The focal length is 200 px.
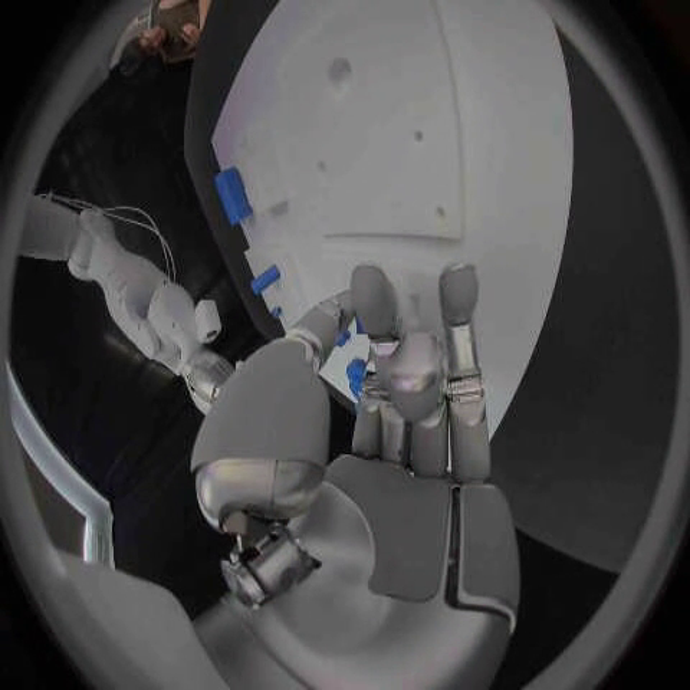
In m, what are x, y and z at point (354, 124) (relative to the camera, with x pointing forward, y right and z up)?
(0.081, 0.002, 0.095)

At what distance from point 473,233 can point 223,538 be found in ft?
3.269

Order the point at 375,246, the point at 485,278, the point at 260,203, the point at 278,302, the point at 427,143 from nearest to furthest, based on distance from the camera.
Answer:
the point at 427,143
the point at 485,278
the point at 375,246
the point at 260,203
the point at 278,302

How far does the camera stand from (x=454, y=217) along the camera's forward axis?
0.247ft

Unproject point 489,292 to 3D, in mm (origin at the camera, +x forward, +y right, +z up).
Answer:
(87, 73, 22)

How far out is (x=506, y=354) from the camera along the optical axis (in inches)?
3.74

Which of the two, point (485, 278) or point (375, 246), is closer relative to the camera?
point (485, 278)

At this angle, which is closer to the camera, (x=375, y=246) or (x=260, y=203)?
(x=375, y=246)

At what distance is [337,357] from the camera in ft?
0.903

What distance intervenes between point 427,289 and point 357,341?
0.113m

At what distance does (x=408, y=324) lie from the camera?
0.137 meters

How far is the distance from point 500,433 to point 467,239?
0.413 ft

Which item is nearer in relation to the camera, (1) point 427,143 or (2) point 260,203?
(1) point 427,143

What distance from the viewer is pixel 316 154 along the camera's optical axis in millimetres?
111

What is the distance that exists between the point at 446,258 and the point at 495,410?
97mm

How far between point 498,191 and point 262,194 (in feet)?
0.588

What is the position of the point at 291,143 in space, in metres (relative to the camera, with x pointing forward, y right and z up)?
(0.121, -0.046, 0.128)

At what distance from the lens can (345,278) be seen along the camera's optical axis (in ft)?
0.538

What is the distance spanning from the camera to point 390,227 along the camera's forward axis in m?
0.104

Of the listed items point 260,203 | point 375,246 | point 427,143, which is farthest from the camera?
point 260,203

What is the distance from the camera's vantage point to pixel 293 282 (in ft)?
0.746

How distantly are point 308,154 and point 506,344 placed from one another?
0.165 m

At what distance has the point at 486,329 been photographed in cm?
9.8
